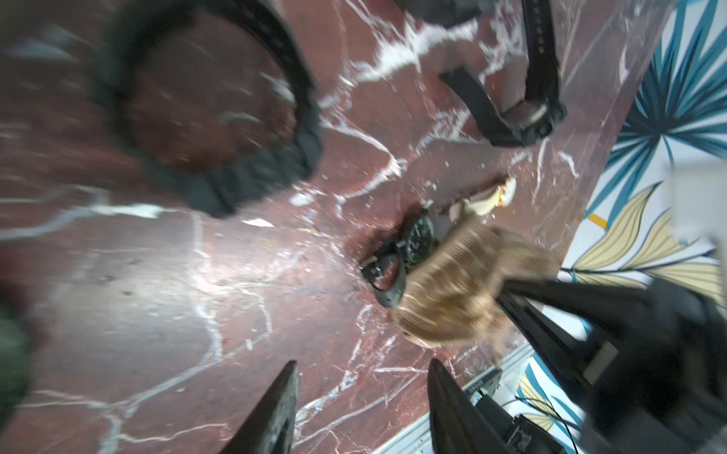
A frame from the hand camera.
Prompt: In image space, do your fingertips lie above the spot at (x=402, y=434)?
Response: yes

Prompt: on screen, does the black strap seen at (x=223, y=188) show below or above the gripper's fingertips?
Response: above

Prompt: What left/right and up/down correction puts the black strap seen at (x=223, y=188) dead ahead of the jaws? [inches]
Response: 1.9 in to the left / 2.3 in up

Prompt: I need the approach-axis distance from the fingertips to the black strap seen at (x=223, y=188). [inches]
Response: 0.8 in

